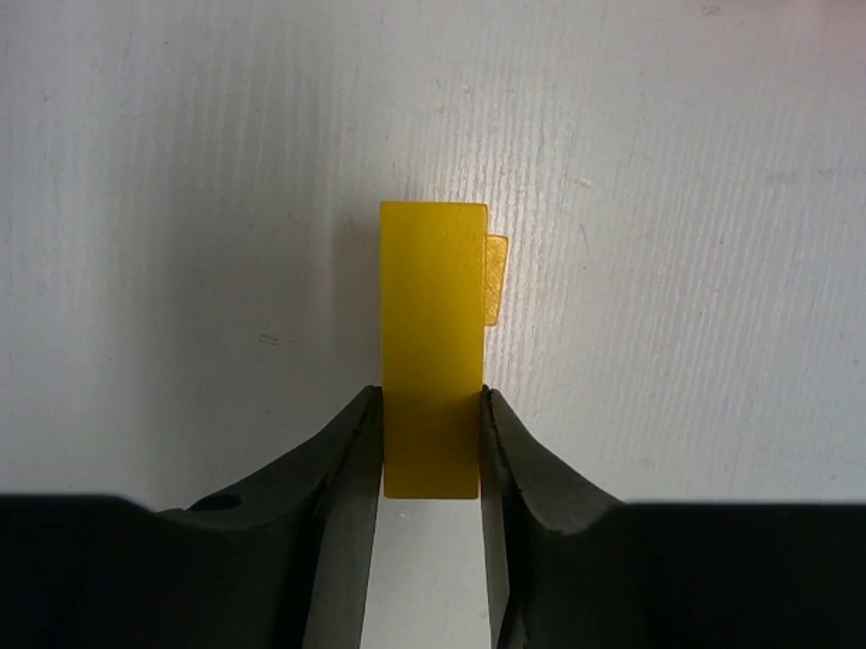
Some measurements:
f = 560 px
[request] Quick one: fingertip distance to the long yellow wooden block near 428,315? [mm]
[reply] 27 mm
